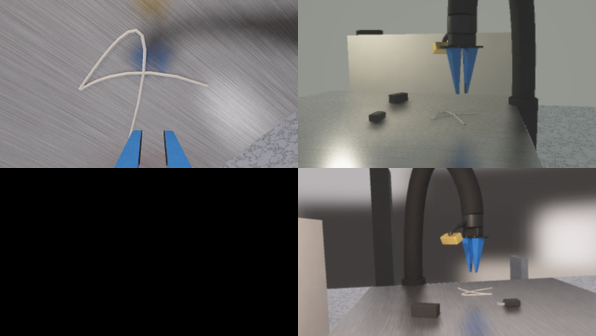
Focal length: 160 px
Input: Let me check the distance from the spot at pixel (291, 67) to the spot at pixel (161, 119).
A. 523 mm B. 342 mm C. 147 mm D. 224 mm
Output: C
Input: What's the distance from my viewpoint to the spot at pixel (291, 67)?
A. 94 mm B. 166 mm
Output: B
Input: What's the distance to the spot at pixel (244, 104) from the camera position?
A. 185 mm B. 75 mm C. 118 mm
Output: A
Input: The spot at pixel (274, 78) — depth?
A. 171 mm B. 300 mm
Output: A
